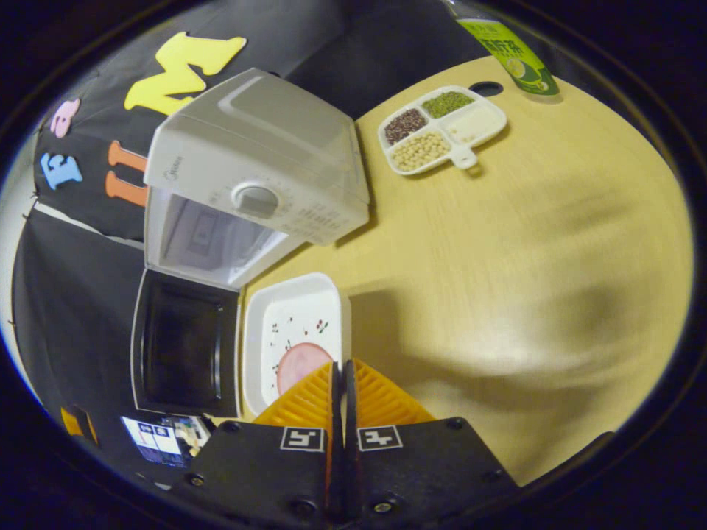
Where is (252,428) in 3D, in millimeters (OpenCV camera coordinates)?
(-35, 67, 59)

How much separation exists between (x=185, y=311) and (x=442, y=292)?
0.48 m

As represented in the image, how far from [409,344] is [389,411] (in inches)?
4.32

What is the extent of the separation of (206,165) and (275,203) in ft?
0.26

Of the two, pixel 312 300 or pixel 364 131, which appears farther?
pixel 364 131

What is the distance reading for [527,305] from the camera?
0.13m

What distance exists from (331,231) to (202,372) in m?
0.43

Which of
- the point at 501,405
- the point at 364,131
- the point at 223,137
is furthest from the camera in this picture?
the point at 364,131

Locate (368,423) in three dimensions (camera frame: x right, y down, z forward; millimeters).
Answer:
(8, 75, 76)

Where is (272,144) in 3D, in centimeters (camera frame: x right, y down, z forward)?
(-6.9, -12.1, 17.2)

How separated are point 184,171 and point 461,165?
24.5 centimetres

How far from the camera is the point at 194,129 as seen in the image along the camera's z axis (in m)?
0.12

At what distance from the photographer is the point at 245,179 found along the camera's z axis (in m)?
0.17

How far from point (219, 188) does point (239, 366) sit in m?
0.45

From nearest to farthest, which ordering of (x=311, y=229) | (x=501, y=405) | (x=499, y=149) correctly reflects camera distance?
(x=501, y=405) → (x=499, y=149) → (x=311, y=229)

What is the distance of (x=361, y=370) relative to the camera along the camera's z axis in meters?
0.12

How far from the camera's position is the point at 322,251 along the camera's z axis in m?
0.32

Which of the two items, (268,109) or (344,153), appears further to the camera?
(344,153)

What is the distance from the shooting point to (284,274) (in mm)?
382

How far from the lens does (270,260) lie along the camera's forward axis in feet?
1.25

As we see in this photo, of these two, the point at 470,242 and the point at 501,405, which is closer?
the point at 501,405

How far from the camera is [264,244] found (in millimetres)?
386

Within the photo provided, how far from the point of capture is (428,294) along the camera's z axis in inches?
7.63
